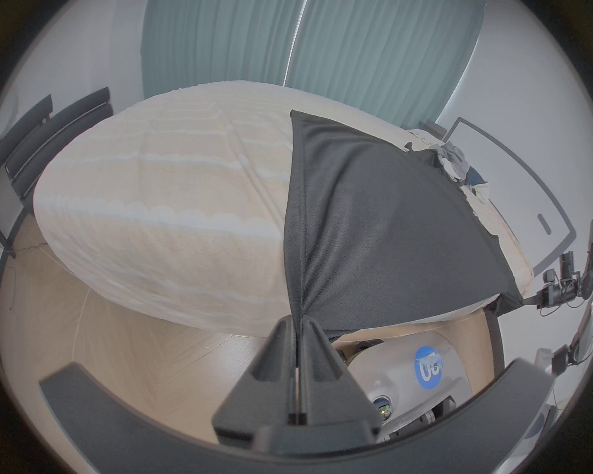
The point at <235, 169> has a depth from the camera of 147 mm.
The 3D distance between the point at <206, 292> and the point at <341, 92> comes to 1852 mm.
Looking through the camera, the point at <212, 207> is about 119 mm away.
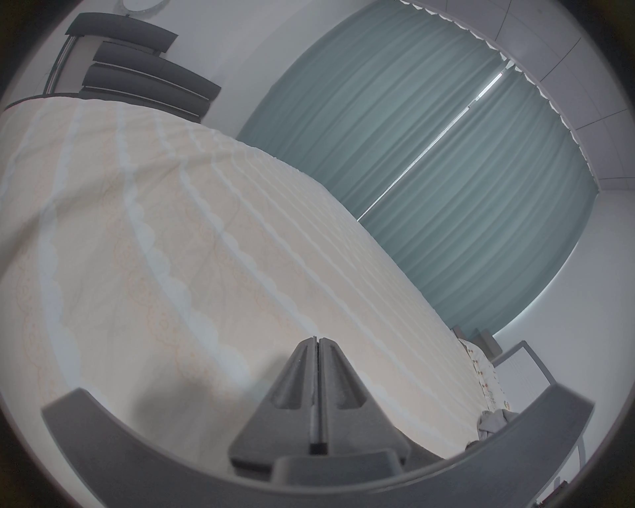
The point at <326, 307> has a depth from the camera of 197 mm.
The 3D distance between the point at <348, 268> and the point at <326, 307> comes to 156 mm.
Looking through the camera, the point at <194, 350> is about 77 mm away.
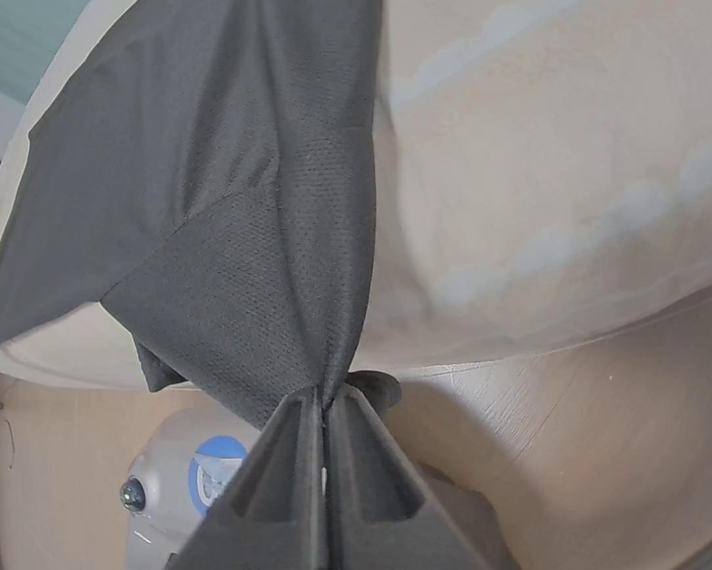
The point at <240, 284> has a depth from the camera of 129 mm.
The 3D distance between the point at <493, 278> and the point at <587, 53> comes to 78 mm.
Looking through the camera, the point at <587, 53> is about 79 mm away.
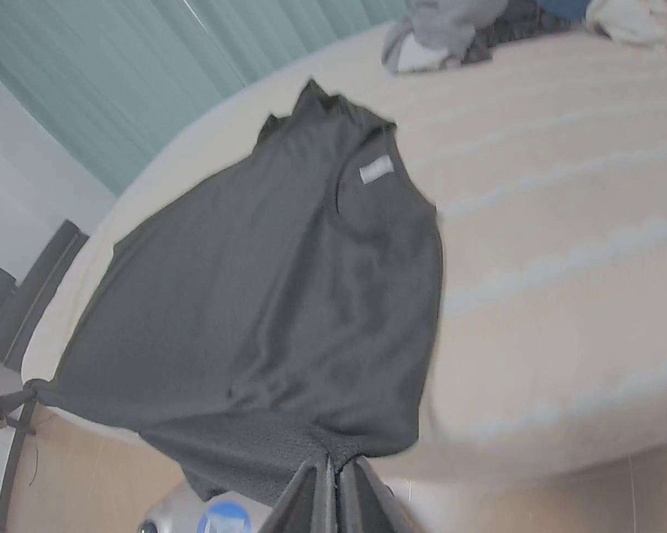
The point at <457, 311> has a depth from the camera of 152 mm.
The 3D distance between the point at <93, 360> and the point at <457, 311> comes to 430 mm.
Looking through the camera, the point at <560, 197> is about 165 mm away.
